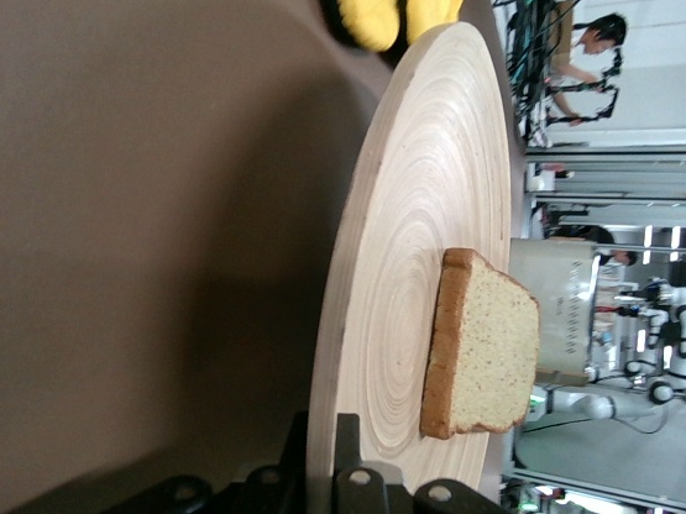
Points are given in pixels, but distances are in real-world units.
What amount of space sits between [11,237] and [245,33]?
107mm

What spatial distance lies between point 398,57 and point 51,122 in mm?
250

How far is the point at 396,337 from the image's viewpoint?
0.224 metres

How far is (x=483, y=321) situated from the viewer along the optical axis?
29.4 centimetres

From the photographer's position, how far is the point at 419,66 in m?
0.161

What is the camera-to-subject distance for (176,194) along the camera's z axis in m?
0.144

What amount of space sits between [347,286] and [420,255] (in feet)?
0.428

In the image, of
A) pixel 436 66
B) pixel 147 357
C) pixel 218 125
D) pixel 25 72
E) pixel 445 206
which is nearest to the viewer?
pixel 25 72

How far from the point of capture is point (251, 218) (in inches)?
7.00

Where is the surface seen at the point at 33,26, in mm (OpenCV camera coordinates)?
(-66, -49, 104)

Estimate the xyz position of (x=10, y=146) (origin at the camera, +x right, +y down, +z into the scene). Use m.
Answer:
(-0.069, -0.023, 0.101)

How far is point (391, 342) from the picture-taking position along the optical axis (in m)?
0.219

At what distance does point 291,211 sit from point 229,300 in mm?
51

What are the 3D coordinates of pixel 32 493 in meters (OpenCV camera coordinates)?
(-0.070, 0.053, 0.109)

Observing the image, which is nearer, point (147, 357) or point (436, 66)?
point (147, 357)

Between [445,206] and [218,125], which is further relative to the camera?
[445,206]

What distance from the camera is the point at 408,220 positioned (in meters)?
0.222

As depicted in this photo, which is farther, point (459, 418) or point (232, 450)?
point (459, 418)

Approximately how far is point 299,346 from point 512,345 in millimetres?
183

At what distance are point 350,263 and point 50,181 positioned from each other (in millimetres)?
71

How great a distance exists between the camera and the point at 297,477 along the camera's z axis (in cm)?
12.1

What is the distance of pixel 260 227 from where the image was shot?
0.183 meters

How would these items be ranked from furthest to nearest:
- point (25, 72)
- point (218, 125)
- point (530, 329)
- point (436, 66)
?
1. point (530, 329)
2. point (436, 66)
3. point (218, 125)
4. point (25, 72)
